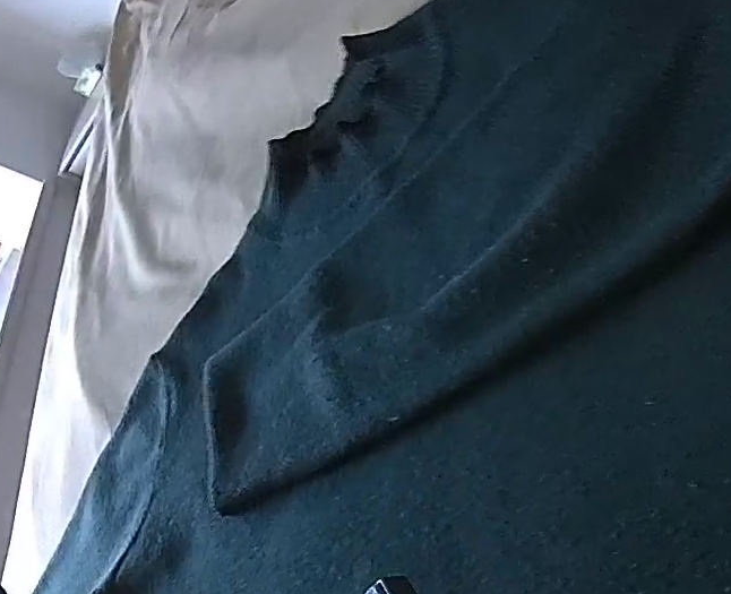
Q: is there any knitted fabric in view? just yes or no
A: yes
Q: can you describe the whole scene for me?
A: a dark teal-green knitted garment, looking like a sweater with a ribbed neckline and a folded sleeve, fills most of the view at a tilt. behind it is a wrinkled beige cloth, with a bit of wall and a bright area at the left edge. a small dark tip, probably part of the gripper, pokes in at the bottom.
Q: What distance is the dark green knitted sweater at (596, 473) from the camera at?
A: 17.2 cm
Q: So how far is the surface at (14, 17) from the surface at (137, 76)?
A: 146.9 cm
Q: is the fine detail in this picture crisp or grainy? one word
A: grainy
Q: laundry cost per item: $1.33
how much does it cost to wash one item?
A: $1.33 per item
